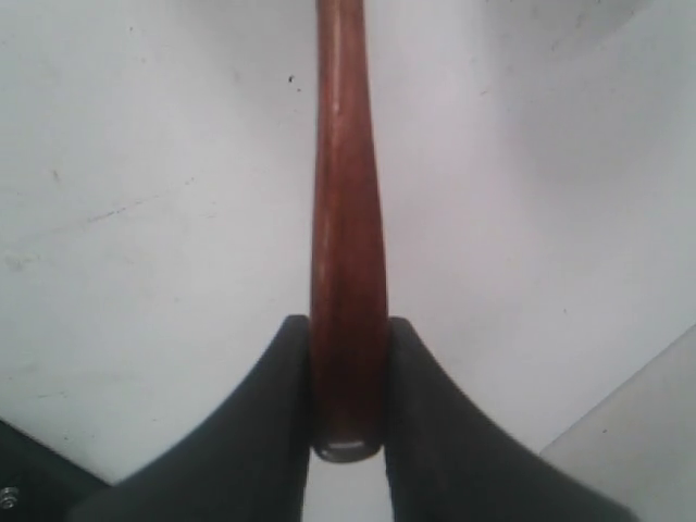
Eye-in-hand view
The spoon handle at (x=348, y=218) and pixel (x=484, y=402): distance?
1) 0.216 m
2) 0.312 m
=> 2) 0.312 m
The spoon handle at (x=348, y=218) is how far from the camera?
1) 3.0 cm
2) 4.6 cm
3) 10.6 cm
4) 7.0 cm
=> 3) 10.6 cm
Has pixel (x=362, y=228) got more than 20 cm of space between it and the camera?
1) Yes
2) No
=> 2) No
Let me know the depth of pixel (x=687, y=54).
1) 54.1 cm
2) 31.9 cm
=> 2) 31.9 cm
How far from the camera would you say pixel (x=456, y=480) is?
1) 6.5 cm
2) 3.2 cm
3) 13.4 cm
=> 1) 6.5 cm
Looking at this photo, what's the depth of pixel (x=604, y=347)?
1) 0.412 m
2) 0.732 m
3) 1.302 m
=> 1) 0.412 m
